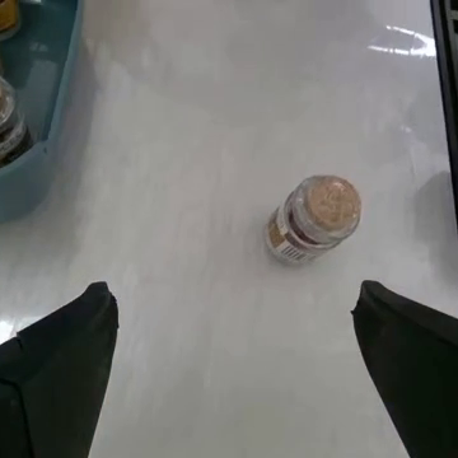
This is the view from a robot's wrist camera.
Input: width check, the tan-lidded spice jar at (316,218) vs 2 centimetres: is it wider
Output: yes
